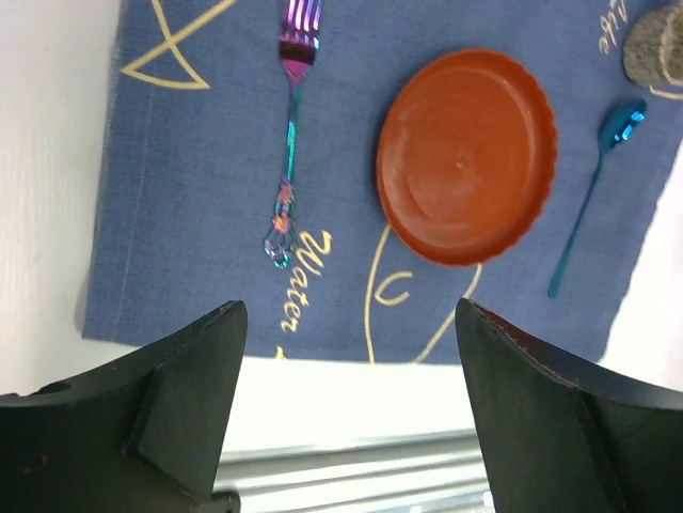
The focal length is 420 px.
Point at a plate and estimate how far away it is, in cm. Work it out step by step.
Pixel: (467, 146)
Opposite edges: (466, 50), (466, 265)
Size in the image = 265 - 50 = 215 px
Physical size ≈ 17.4 cm
Distance from the camera = focal length * physical size / size in the image = 420 * 17.4 / 215 = 34.0 cm
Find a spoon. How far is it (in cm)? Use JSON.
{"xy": [624, 118], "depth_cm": 39.2}
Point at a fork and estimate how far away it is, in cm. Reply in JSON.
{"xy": [297, 36], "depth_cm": 28.0}
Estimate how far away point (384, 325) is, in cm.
37.1
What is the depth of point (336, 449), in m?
0.395
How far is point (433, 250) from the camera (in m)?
0.360
